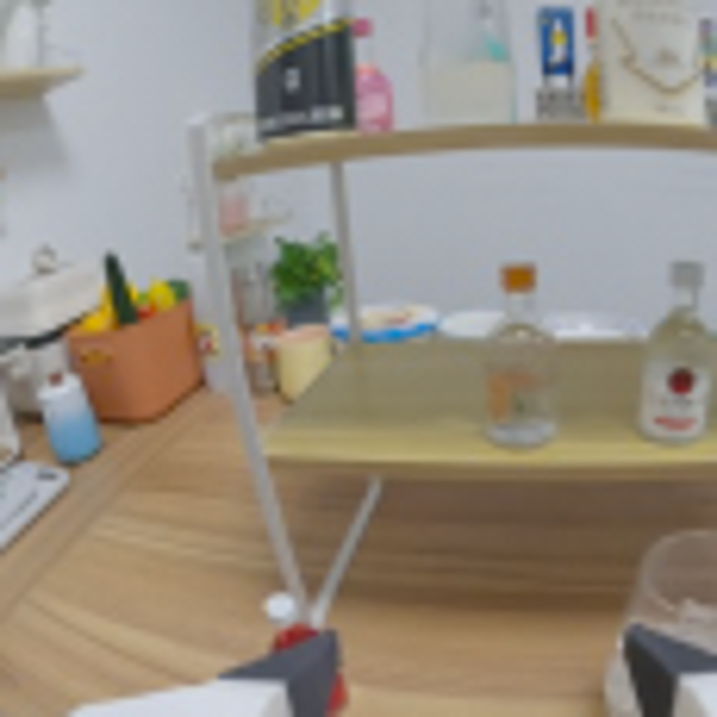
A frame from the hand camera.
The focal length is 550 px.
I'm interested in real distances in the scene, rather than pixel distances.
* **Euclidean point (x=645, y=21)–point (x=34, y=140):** 1114mm.
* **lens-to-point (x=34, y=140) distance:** 895mm.
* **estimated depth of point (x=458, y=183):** 1958mm.
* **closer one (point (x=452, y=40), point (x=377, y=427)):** Point (x=452, y=40).
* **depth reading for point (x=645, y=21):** 187mm.
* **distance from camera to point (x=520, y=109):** 1787mm.
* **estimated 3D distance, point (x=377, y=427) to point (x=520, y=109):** 1828mm.
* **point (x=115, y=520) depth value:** 551mm.
